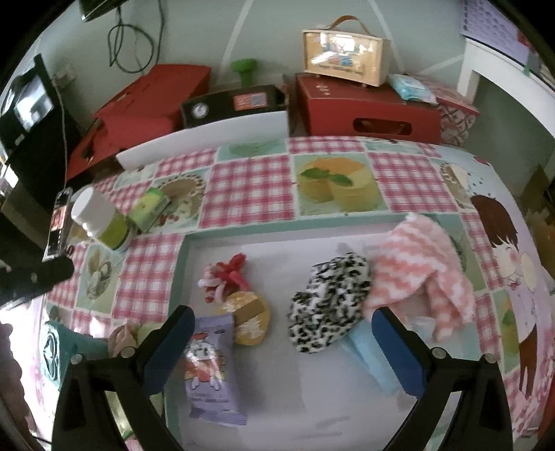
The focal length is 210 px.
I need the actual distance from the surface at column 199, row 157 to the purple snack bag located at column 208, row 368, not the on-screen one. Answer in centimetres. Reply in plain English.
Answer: The actual distance between the surface at column 199, row 157 and the purple snack bag located at column 208, row 368 is close to 32.1 cm.
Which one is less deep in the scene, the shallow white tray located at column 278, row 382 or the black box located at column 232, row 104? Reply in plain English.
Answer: Between the shallow white tray located at column 278, row 382 and the black box located at column 232, row 104, the one closer to the camera is the shallow white tray.
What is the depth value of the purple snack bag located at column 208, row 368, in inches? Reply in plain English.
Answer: In camera coordinates, the purple snack bag located at column 208, row 368 has a depth of 5.7 in.
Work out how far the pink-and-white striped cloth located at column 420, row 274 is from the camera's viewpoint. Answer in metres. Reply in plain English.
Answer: The z-distance from the camera to the pink-and-white striped cloth located at column 420, row 274 is 0.143 m.
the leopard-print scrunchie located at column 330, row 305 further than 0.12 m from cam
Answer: yes
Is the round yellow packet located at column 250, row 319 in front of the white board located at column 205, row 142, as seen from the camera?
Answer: yes
